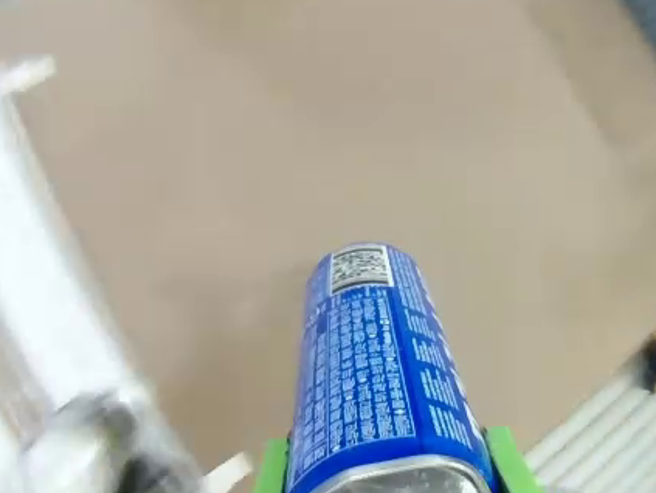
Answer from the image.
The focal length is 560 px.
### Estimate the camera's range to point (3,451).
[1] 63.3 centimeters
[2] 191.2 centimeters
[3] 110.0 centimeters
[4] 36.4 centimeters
[4]

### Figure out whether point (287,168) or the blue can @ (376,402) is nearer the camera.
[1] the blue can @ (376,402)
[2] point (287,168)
[1]

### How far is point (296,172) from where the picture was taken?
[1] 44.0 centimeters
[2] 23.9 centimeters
[1]

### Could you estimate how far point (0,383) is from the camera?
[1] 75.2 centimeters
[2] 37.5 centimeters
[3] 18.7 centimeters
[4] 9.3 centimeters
[2]

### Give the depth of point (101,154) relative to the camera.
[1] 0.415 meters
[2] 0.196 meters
[1]

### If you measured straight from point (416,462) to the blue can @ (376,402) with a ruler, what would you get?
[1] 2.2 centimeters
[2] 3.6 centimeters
[1]

